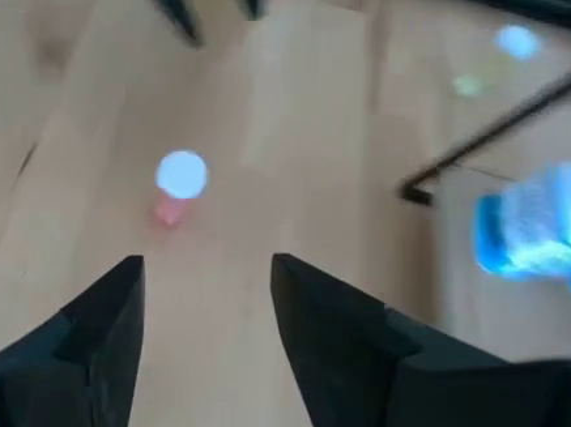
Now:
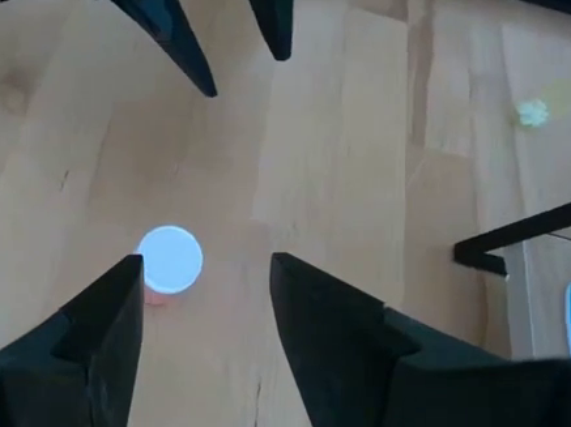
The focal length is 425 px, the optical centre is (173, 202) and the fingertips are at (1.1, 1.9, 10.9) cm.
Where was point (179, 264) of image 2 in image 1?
[190, 172]
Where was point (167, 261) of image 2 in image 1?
[179, 170]
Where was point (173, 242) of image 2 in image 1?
[184, 158]
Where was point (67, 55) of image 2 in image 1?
[95, 25]
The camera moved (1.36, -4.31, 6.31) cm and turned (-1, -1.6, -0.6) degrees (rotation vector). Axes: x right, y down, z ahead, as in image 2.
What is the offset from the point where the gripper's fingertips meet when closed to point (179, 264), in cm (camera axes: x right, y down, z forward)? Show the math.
Match in image 1: (190, 172)
Lens distortion: small
With the camera's turn undone = (190, 172) rotated by (1, 1.6, 0.6) degrees = (202, 165)
Parallax in y = 165 - 264 = -99 px
Pixels from centre = 165 - 202 = -37 px
Depth = (focal length * move down - pixels from centre * move ahead) / parallax = (425 * (-4.31) - (-37) * 6.31) / (-99) = (-1831.75 - (-233.47)) / (-99) = -1598.28 / (-99) = 16.1 cm
Right of the camera = (x - centre x) * depth / focal length = (179 - 173) * 16.1 / 425 = 0.2 cm
Down from the camera = (y - centre y) * depth / focal length = (264 - 202) * 16.1 / 425 = 2.3 cm
Offset = (right, down, depth) - fingertips = (0.2, 2.3, 16.1) - (1.1, 1.9, 10.9) = (-0.9, 0.4, 5.2) cm
Between the fingers? no
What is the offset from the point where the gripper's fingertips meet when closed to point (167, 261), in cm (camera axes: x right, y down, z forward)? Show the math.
Match in image 1: (179, 170)
Lens distortion: small
With the camera's turn undone = (179, 170) rotated by (1, 1.6, 0.6) degrees = (191, 163)
Parallax in y = 163 - 261 = -98 px
Pixels from centre = 163 - 202 = -39 px
Depth = (focal length * move down - pixels from centre * move ahead) / parallax = (425 * (-4.31) - (-39) * 6.31) / (-98) = (-1831.75 - (-246.09)) / (-98) = -1585.66 / (-98) = 16.2 cm
Right of the camera = (x - centre x) * depth / focal length = (167 - 173) * 16.2 / 425 = -0.2 cm
Down from the camera = (y - centre y) * depth / focal length = (261 - 202) * 16.2 / 425 = 2.2 cm
Offset = (right, down, depth) - fingertips = (-0.2, 2.2, 16.2) - (1.1, 1.9, 10.9) = (-1.3, 0.3, 5.3) cm
Between the fingers? no
